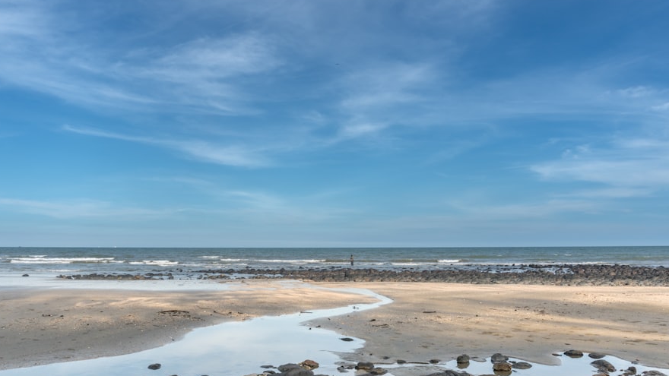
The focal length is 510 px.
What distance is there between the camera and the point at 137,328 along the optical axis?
1282 centimetres

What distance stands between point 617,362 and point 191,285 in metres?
23.5

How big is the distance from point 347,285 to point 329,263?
32.2m

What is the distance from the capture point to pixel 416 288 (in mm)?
26306

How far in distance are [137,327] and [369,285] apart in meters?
17.6

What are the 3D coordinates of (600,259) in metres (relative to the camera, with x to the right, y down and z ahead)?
(37.31, 10.09, 72.66)

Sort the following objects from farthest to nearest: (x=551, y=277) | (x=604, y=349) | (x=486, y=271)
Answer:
(x=486, y=271) → (x=551, y=277) → (x=604, y=349)

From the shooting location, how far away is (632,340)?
459 inches

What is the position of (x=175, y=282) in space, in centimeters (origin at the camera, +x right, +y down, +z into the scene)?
(-985, 589, 3090)

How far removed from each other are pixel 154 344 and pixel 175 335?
1.10m

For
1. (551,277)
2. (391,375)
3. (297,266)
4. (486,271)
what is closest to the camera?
(391,375)

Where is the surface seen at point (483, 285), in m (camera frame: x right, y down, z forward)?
(8.69, 5.73, 30.08)

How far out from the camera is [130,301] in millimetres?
18123

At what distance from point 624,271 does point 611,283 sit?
12655 millimetres

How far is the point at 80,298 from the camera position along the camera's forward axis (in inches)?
753

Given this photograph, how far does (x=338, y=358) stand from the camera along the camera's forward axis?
977 centimetres

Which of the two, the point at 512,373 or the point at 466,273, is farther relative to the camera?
the point at 466,273

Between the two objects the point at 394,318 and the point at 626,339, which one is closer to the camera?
the point at 626,339

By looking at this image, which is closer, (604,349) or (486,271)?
(604,349)

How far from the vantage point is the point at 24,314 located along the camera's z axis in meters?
14.9

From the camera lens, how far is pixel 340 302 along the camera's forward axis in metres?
19.4

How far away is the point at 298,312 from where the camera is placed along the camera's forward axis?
1653 cm

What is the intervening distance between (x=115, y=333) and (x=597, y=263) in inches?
2347
